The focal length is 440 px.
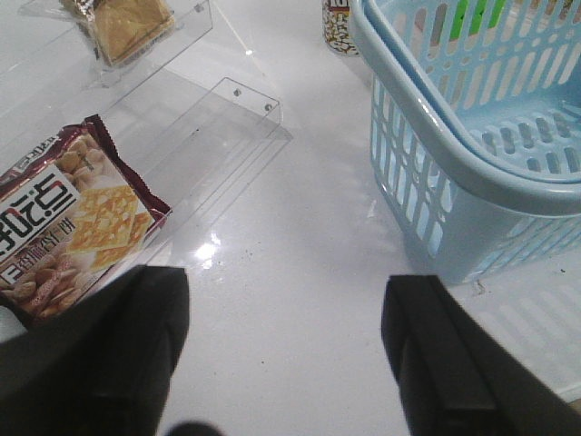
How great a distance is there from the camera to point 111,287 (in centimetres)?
9.6

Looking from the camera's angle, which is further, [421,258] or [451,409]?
[421,258]

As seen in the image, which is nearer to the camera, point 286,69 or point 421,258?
point 421,258

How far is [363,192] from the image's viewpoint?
1.490 ft

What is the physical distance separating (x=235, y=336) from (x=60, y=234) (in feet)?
0.522

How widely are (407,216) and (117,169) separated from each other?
0.252m

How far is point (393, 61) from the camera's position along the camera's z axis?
0.923ft

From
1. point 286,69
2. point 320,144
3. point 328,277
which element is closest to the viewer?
point 328,277

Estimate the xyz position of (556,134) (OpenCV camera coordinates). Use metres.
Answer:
(0.282, -0.067, 0.476)

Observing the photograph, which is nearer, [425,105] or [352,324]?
[425,105]

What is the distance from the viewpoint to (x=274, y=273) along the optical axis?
1.330 ft

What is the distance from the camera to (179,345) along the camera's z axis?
0.104m

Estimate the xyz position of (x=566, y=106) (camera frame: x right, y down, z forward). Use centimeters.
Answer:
(30.6, -10.1, 50.0)

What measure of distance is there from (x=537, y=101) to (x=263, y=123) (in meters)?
0.306

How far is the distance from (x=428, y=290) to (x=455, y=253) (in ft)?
0.841

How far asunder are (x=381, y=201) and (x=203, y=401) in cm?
24.2

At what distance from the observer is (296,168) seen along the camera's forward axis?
18.72 inches

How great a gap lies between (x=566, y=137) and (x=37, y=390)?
53.0 cm

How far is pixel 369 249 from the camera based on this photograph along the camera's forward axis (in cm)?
41.6

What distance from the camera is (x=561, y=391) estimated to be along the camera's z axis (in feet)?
1.117

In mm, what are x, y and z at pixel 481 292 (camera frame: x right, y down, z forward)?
(164, 82, 387)

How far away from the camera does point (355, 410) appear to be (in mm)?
338

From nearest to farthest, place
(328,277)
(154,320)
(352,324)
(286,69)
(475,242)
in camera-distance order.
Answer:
(154,320) → (475,242) → (352,324) → (328,277) → (286,69)
